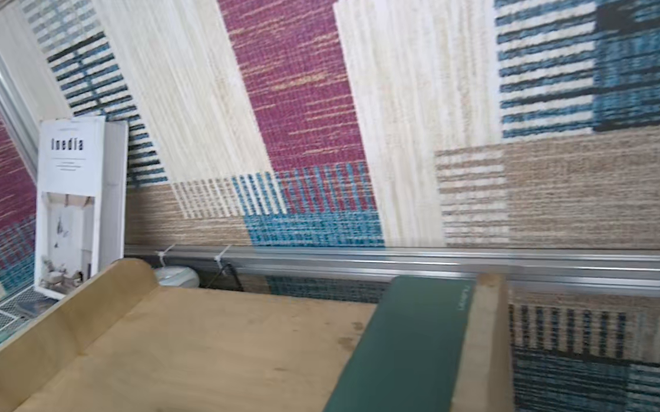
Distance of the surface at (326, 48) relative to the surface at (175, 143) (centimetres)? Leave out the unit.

27.6

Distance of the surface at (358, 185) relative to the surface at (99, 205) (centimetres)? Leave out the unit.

37.8

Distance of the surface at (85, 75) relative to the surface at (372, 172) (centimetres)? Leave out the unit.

46.1

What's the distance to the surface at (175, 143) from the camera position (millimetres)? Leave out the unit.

576

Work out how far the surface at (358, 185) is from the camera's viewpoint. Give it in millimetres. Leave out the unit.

494

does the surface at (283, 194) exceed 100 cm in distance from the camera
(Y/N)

N.

